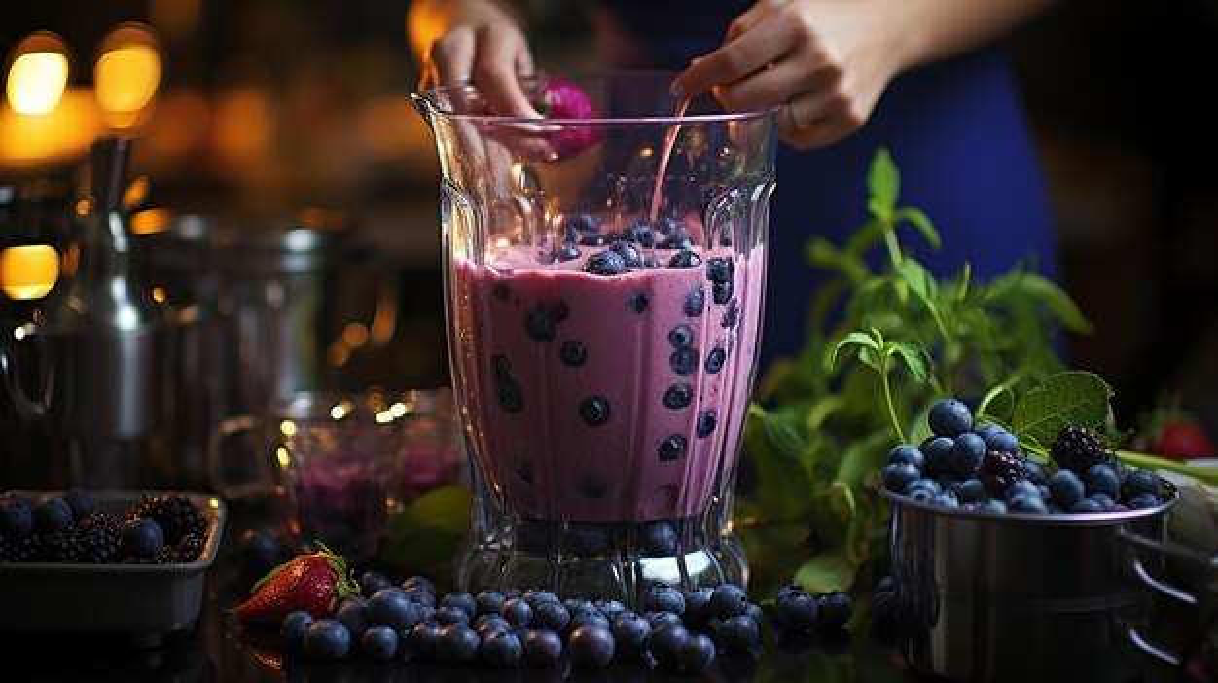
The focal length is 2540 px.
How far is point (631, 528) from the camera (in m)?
1.033
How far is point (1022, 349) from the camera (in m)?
1.209
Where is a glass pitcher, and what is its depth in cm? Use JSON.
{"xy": [604, 329], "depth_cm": 100.4}
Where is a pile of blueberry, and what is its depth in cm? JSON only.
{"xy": [549, 627], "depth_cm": 97.4}
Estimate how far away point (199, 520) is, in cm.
101.7
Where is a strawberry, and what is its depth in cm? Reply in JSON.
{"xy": [300, 588], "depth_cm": 98.8}
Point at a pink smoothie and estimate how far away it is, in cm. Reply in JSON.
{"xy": [608, 380], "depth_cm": 101.0}
